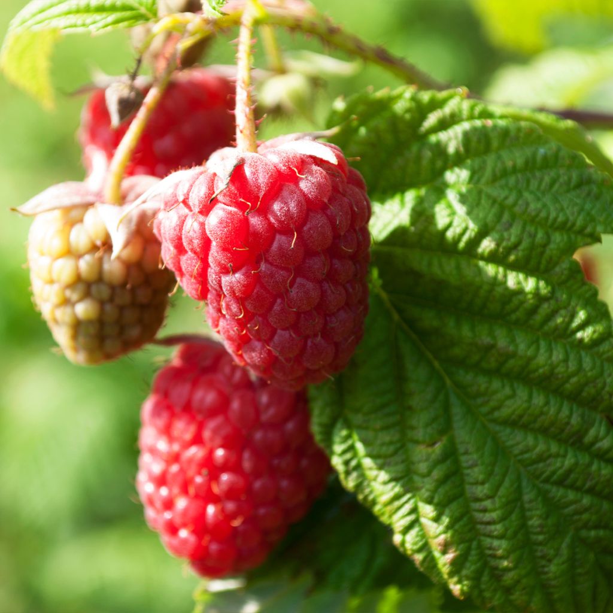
Depth estimate for the ripe red raspberry near [274, 255], please. (Unit: cm) Answer in a sentence. Relative to the camera, the ripe red raspberry near [274, 255] sits at a depth of 11.6 centimetres.
Quick one: depth of the spot at pixel [427, 486]? (Unit: cm) Answer in a sentence. Measured from the camera, the spot at pixel [427, 486] is 12.7 centimetres away.
Depth to the spot at pixel [255, 168], please. (Unit: cm) Answer in a sentence. The spot at pixel [255, 168] is at a depth of 11.5 centimetres.
From this vantage point, how far off is the spot at pixel [124, 2]? (Unit: cm) Answer in a sentence. The spot at pixel [124, 2] has a depth from the camera of 12.7 centimetres.
Please report the distance between the lens and the spot at pixel [39, 3]. (Unit: cm) Answer in a sentence. The spot at pixel [39, 3] is at a depth of 12.5 centimetres.
